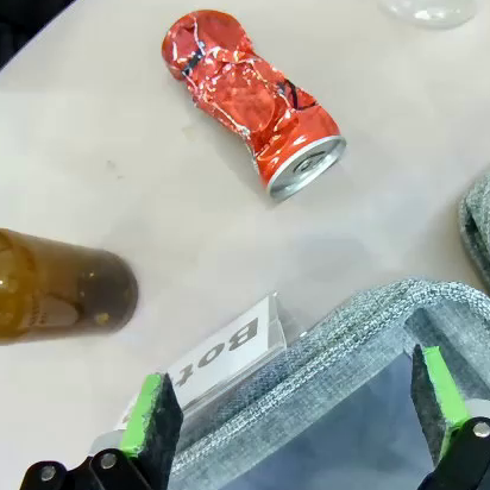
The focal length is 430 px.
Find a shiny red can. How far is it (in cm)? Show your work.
Location: (251, 98)
Edge pixels: (219, 122), (281, 71)
Size in the image = √((281 - 219)² + (122 - 71)²) = 80 px
Real size ≈ 4.4 cm
Distance = focal length · real size / size in the image = 430 · 4.4 / 80 = 23.7 cm
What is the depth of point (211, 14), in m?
0.227
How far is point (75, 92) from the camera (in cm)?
28.8
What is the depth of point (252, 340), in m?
0.195
